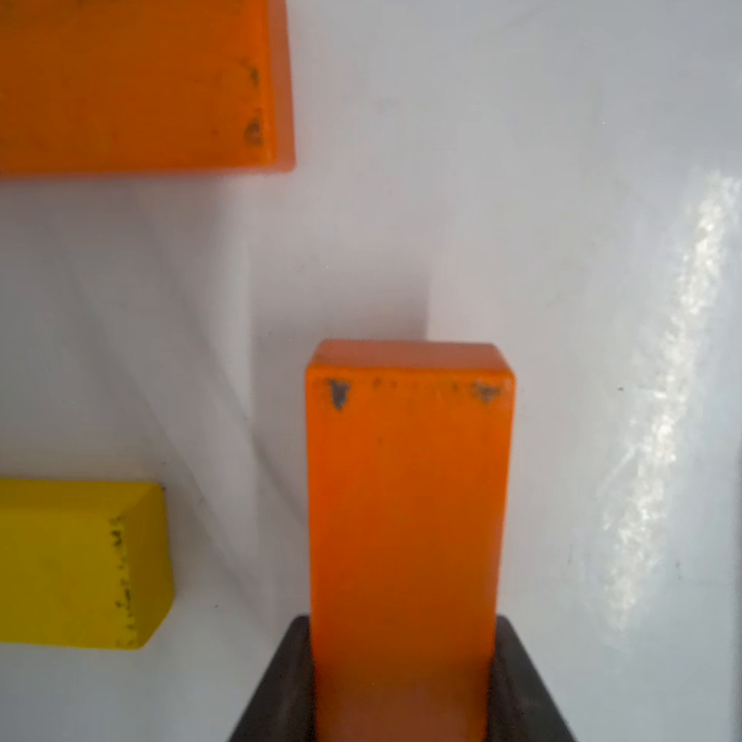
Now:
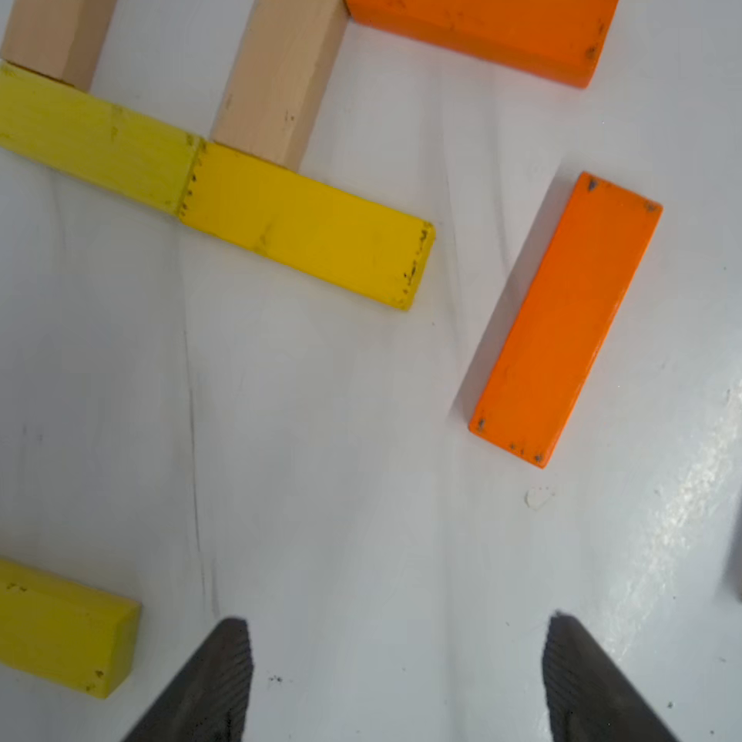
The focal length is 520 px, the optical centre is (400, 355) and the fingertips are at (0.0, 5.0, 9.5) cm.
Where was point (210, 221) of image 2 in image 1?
out of view
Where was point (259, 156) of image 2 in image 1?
out of view
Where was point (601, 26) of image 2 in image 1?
[253, 73]
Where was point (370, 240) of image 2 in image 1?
[41, 567]
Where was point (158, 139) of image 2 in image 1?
out of view
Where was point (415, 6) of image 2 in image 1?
out of view
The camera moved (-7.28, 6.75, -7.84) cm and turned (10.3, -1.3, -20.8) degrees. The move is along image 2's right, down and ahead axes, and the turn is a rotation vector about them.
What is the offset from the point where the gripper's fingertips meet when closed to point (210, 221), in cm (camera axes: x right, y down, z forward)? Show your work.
Match in image 1: out of view, so can't triangulate
Depth by eye ≈ 18.6 cm
Right of the camera ≈ -6.8 cm
Down from the camera ≈ -4.5 cm
From the fingertips = (right, down, depth) - fingertips = (-6.8, -4.5, 18.6) - (0.0, 5.0, 9.5) = (-6.8, -9.5, 9.1) cm
Would closing now pinch that exact spot? no
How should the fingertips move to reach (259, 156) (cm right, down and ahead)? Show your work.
Match in image 1: out of view, so can't triangulate
Depth by eye ≈ 18.5 cm
Right of the camera ≈ -5.0 cm
Down from the camera ≈ -6.6 cm
From the fingertips = (right, down, depth) - fingertips = (-5.0, -6.6, 18.5) - (0.0, 5.0, 9.5) = (-5.0, -11.6, 9.0) cm
Would closing now pinch that exact spot? no
